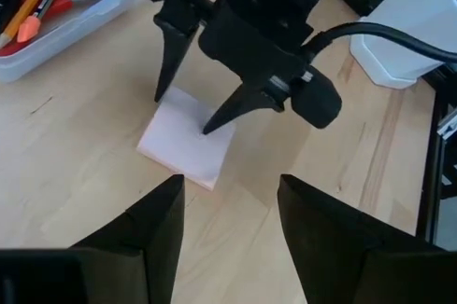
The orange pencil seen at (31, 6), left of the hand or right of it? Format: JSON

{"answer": "left"}

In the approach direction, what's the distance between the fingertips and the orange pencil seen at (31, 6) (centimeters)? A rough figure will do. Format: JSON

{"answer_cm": 17}

